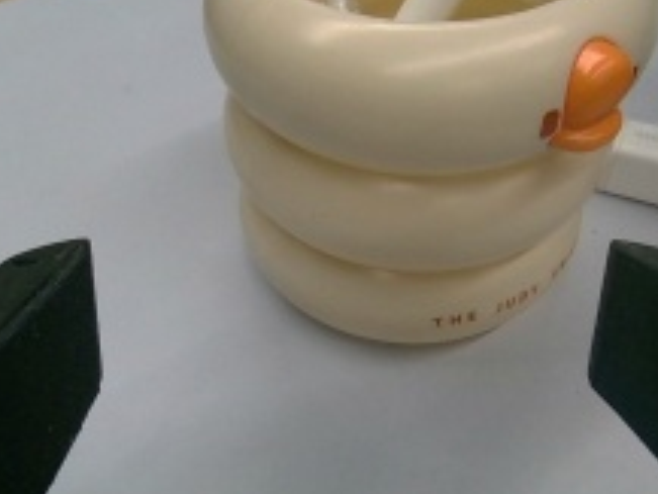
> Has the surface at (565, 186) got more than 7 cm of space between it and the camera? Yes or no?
yes
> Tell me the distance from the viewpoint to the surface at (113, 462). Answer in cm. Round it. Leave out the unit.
17
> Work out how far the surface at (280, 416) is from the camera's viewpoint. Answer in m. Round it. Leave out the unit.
0.18
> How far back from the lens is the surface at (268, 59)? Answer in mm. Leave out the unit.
132
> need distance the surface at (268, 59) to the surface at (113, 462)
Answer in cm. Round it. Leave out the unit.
11
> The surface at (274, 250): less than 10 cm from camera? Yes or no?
no
